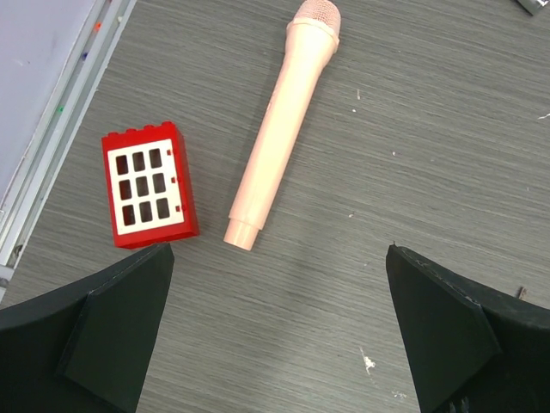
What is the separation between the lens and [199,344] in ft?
1.048

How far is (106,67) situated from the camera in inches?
14.56

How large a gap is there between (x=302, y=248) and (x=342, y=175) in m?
0.077

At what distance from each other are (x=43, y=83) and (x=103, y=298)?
1.304ft

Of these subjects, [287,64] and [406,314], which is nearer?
[406,314]

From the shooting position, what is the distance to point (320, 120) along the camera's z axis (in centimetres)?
35.3

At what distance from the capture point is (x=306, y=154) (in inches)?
13.67

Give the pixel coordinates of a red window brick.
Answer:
[148, 185]

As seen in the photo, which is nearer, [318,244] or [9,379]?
[9,379]

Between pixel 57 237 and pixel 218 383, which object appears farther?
pixel 57 237

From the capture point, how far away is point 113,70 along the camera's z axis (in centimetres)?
36.6

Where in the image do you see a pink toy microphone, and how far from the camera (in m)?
[282,120], 0.319 m

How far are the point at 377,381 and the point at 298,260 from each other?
122mm

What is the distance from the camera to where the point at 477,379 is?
80mm

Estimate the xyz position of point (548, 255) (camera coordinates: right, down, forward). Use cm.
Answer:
(24.8, 4.4, 32.6)

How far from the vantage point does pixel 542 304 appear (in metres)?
0.318

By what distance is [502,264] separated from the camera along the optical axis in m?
0.325

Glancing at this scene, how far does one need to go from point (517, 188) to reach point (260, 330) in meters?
0.269

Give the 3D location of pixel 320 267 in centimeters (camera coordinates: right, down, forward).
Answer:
(4.1, 5.4, 32.9)
